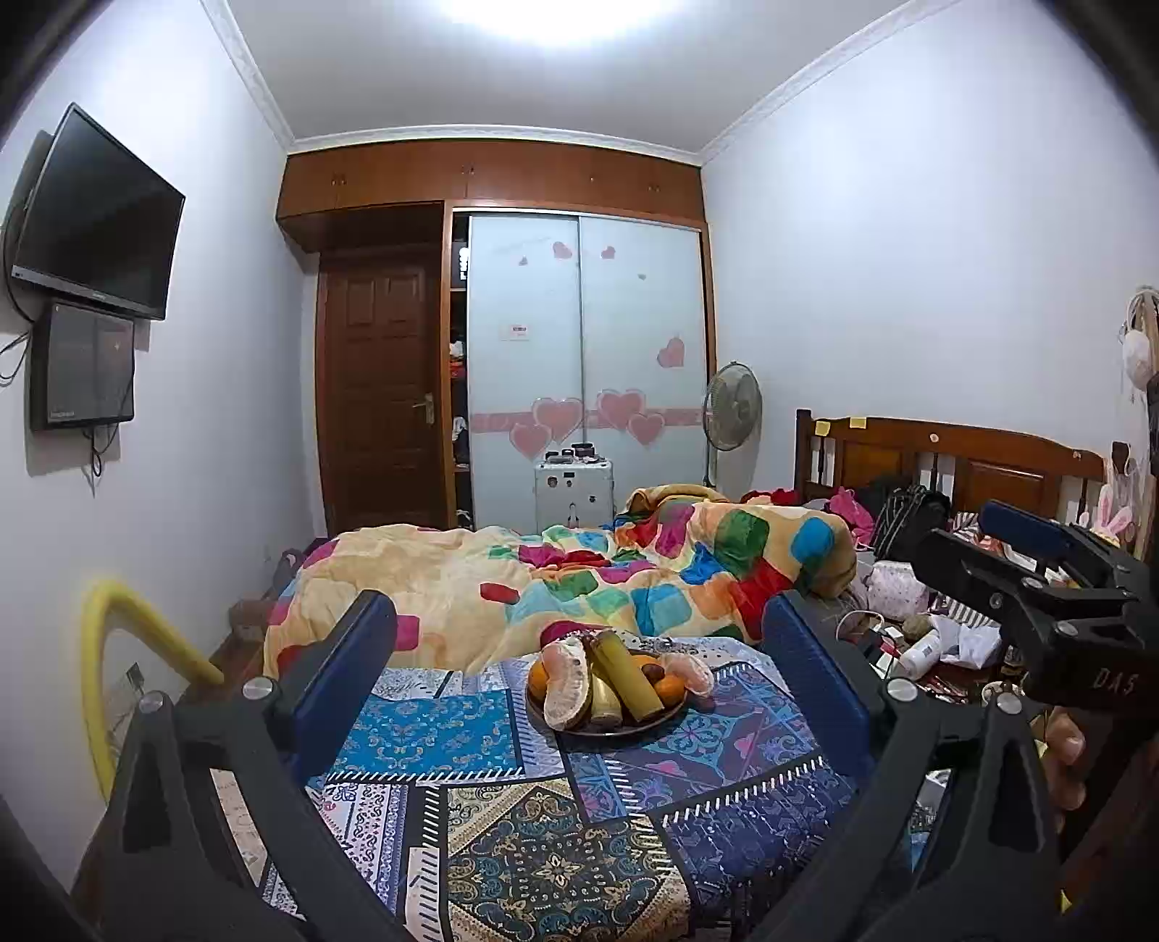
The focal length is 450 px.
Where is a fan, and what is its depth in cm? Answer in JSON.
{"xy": [734, 390], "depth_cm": 203.0}
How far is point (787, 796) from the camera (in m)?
0.292
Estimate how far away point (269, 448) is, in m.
1.979
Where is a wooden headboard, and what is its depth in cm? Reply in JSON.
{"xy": [955, 459], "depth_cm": 107.6}
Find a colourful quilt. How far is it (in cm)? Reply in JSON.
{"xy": [670, 583], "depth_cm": 92.5}
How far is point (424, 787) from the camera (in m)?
0.335
